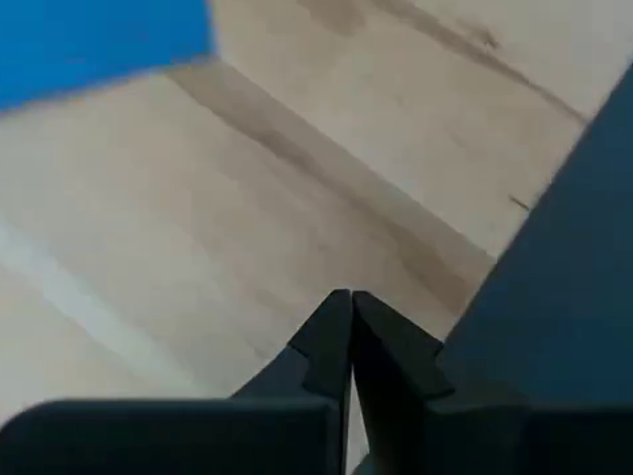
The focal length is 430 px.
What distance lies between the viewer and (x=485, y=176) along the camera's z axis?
11.7cm

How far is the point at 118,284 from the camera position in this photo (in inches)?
5.08

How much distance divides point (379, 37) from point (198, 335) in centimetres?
10.1

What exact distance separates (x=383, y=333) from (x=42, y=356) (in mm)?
112

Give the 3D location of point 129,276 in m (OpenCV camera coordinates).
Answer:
(-0.056, 0.012, 0.129)

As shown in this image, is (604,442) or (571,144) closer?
(604,442)

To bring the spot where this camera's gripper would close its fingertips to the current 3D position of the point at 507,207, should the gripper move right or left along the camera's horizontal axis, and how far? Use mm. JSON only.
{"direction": "right", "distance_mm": 41}

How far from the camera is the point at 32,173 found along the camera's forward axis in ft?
0.443

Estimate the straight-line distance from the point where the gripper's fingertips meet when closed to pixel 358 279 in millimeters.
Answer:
13

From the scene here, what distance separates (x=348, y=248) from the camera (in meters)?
0.121

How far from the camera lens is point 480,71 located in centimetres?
11.9

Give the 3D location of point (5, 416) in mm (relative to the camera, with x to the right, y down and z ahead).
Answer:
(-96, 55, 131)

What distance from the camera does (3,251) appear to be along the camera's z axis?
0.135 metres

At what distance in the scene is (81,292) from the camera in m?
0.130

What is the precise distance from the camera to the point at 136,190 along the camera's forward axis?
130 millimetres

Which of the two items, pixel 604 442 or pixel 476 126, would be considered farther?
pixel 476 126

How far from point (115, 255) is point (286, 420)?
0.372 ft

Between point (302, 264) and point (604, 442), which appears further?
point (302, 264)

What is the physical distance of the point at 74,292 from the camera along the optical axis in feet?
0.429

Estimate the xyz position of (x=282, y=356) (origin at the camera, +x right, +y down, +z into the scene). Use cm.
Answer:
(-0.5, 1.9, 6.7)

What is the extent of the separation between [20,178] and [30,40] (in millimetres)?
45

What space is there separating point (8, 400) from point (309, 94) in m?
0.131

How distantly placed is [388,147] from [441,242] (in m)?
0.030

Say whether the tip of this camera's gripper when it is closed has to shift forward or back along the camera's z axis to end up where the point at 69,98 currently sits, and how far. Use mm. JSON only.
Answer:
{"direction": "forward", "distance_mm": 26}

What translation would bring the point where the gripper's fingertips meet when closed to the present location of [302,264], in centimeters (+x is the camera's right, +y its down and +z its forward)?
(-1.5, -1.1, 1.3)
